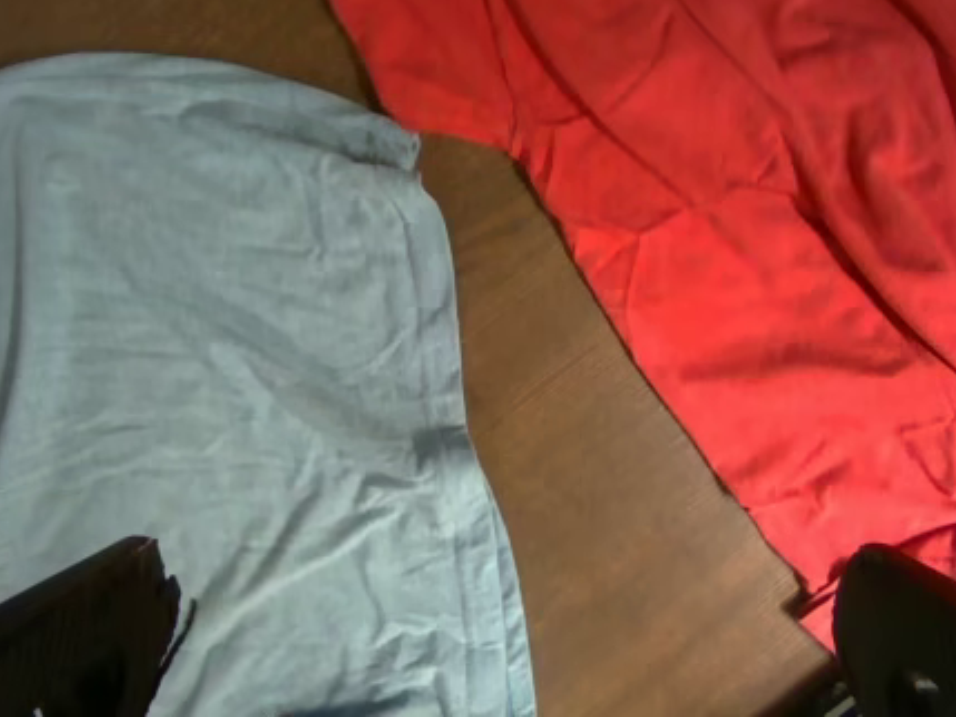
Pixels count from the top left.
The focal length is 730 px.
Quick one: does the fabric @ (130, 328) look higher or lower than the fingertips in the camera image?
higher
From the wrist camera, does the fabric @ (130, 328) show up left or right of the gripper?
left
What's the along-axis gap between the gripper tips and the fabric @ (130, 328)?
26.2 cm
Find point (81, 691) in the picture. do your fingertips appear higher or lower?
higher
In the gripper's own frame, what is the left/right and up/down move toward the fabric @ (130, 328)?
19.3 cm to the left; 9.0 cm down
